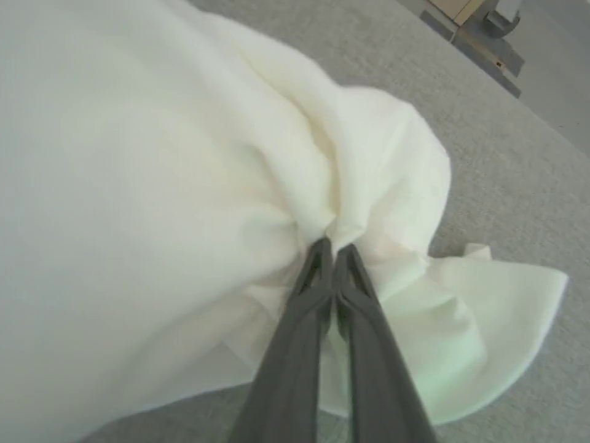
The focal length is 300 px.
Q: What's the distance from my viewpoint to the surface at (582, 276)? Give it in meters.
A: 0.142
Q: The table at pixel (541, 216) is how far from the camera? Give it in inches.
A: 5.7
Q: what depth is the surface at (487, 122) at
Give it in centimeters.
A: 14.9
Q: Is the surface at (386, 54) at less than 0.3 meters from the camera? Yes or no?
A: yes
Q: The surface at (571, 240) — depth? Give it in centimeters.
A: 14.5
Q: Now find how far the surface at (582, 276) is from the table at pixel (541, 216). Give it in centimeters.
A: 3.8
